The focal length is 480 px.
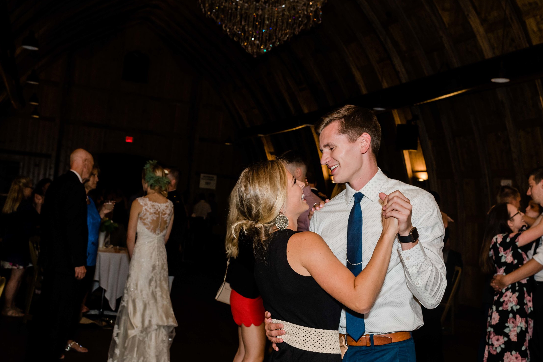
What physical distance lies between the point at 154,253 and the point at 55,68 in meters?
11.4

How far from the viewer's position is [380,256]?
1.58m

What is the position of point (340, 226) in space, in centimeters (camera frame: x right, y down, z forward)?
(29, 19, 202)

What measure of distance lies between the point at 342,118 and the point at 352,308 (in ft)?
2.57

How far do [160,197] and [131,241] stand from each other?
1.54 feet

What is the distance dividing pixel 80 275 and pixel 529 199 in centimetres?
622

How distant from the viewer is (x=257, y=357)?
311 cm

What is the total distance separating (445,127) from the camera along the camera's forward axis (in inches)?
335

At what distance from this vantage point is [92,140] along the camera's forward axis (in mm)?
14241

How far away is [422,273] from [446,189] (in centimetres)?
772

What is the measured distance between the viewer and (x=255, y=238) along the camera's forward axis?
6.24 feet

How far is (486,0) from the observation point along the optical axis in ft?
23.4

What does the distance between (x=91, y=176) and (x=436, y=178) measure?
6.43m

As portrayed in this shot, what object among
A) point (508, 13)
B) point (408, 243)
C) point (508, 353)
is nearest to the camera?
point (408, 243)

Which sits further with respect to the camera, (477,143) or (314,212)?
(477,143)

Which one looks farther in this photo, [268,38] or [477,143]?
[268,38]

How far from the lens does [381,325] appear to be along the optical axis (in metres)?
1.78

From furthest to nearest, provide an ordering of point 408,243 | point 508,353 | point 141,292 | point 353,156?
point 141,292 > point 508,353 > point 353,156 > point 408,243

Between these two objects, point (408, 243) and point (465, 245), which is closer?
point (408, 243)

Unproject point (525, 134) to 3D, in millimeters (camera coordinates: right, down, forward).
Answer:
(3894, -714, 7272)

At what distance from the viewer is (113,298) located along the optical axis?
5848 millimetres

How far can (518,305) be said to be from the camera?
3.63 metres

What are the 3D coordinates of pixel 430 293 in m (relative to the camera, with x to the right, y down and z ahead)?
(0.56, 0.40, 1.69)
